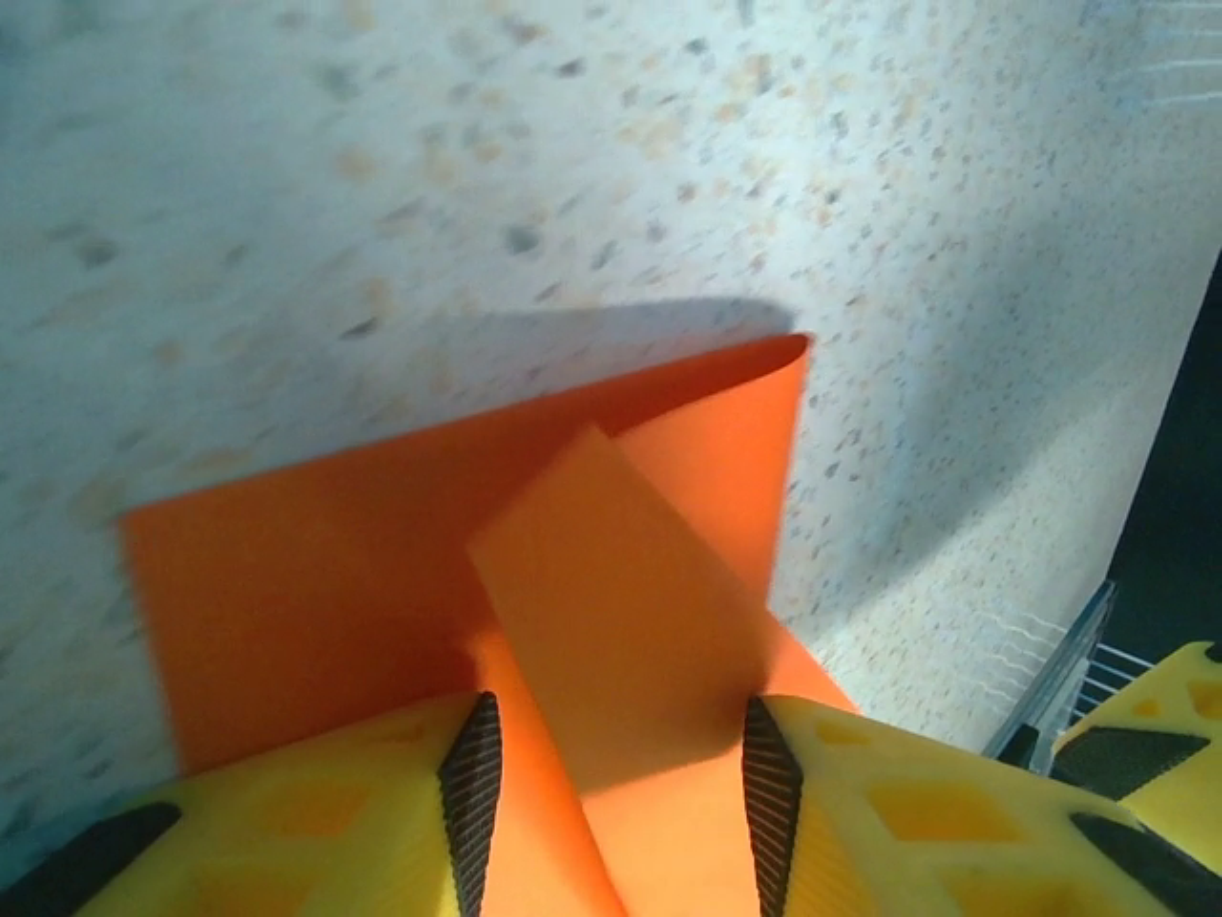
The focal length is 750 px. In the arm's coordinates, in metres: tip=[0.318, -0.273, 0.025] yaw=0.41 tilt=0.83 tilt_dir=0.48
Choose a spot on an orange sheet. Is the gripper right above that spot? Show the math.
Orange sheet: at (312, 593)
Spot straight below the gripper: (586, 706)
Gap right in the picture ≈ -0.028 m
Gap up in the picture ≈ 0.028 m
Picture right, in the arm's axes = (cos(yaw), sin(yaw)) = (cos(0.41), sin(0.41)) = (0.917, 0.399)
Picture up, in the arm's axes = (-sin(yaw), cos(yaw)) = (-0.399, 0.917)
Move = gap right × picture right + gap up × picture up = -0.028 × (0.917, 0.399) + 0.028 × (-0.399, 0.917) = (-0.037, 0.015) m
New position = tip + move = (0.318, -0.273) + (-0.037, 0.015) = (0.281, -0.258) m
Length of the move = √((-0.037)² + 0.015²) = 0.040 m
Lined up (within 0.02 m)? 0.040 ≥ 0.02, so no
